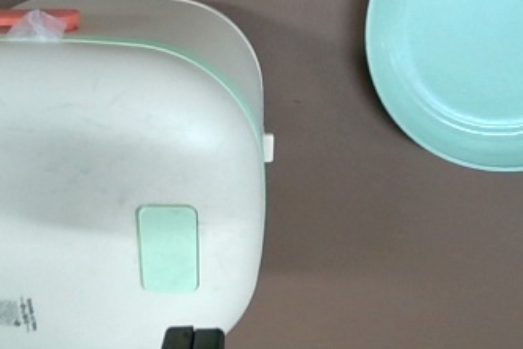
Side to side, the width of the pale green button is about 2.4 cm.
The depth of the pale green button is 25.7 cm.
